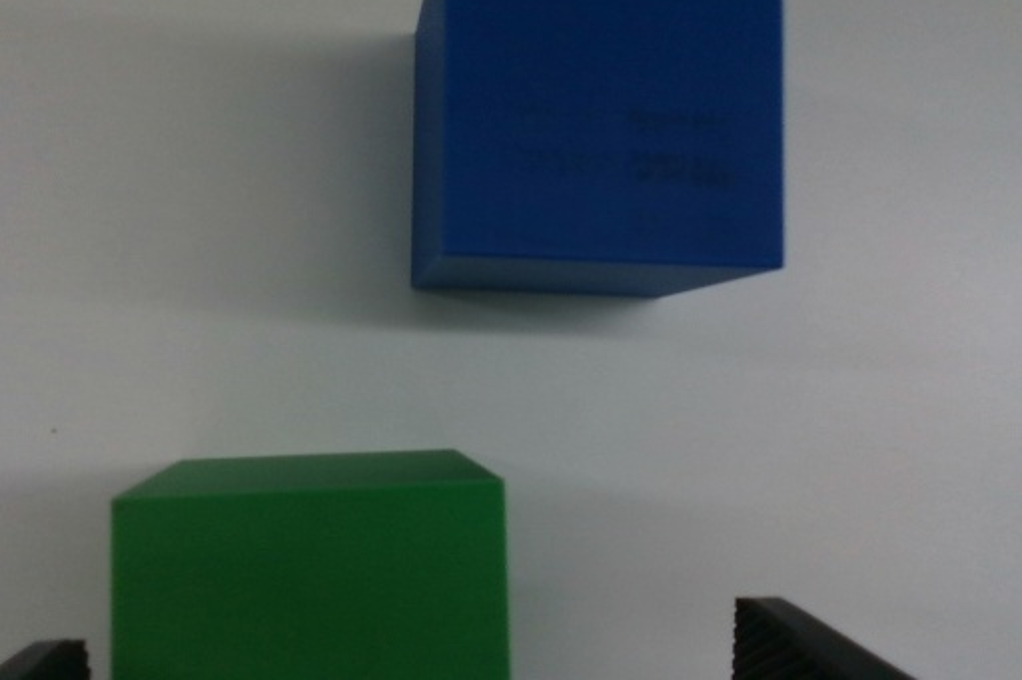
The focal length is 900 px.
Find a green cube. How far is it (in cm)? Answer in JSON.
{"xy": [310, 563], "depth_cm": 11.2}
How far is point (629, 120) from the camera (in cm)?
11.6
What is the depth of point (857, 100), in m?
0.170
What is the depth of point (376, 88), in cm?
16.3
